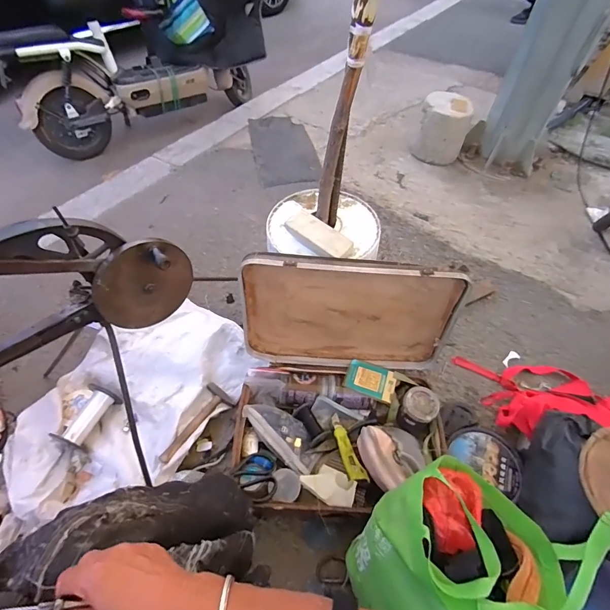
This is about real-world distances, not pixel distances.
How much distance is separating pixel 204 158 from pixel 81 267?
1393 millimetres

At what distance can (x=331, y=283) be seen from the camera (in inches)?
30.82

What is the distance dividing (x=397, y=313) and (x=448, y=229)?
708 millimetres

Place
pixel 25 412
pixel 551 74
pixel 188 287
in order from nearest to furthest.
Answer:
pixel 188 287, pixel 25 412, pixel 551 74

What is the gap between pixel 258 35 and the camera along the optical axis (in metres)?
2.238

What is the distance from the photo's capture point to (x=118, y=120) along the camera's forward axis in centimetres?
223.0

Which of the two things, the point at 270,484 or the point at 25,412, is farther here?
the point at 25,412

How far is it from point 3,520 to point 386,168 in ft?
5.876

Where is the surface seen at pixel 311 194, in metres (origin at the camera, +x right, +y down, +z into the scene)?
(0.017, -0.280, 0.935)

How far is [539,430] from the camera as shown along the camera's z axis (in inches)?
32.69

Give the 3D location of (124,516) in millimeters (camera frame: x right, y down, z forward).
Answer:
(-223, 260, 453)

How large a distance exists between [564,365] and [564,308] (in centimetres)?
21.7

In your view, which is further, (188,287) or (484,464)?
(484,464)

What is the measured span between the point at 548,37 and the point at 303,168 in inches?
44.18

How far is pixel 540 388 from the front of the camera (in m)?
1.027

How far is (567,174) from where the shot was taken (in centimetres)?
181.1

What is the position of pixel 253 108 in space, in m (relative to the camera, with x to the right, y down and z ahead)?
(-0.305, -1.166, 2.184)

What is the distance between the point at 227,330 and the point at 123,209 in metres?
0.832

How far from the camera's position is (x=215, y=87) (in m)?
2.312

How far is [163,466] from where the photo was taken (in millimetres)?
856

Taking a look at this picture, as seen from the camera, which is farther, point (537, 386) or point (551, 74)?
point (551, 74)

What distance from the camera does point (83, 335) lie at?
1.087 meters

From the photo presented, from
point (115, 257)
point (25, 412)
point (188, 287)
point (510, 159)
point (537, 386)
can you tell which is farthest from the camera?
point (510, 159)
